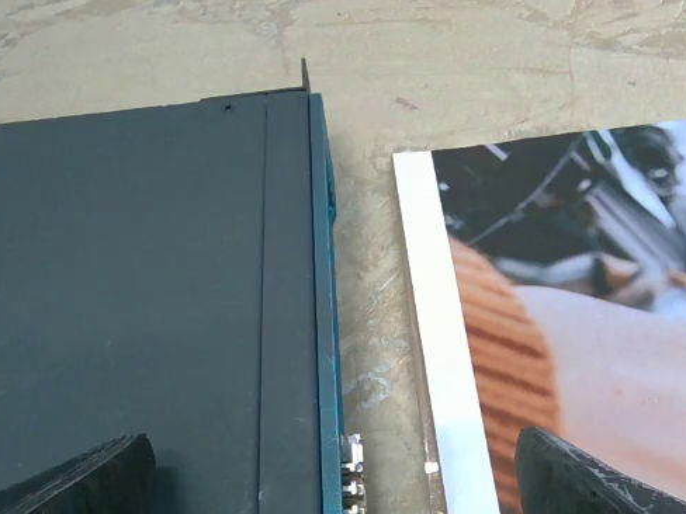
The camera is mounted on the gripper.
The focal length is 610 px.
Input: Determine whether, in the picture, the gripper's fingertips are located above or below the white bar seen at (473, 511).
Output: The gripper's fingertips appear above the white bar seen at (473, 511) in the picture.
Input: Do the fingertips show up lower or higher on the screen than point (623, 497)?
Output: In the photo, the fingertips appear higher than point (623, 497).
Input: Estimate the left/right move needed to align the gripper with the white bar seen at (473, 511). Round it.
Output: Around 0.04 m right.
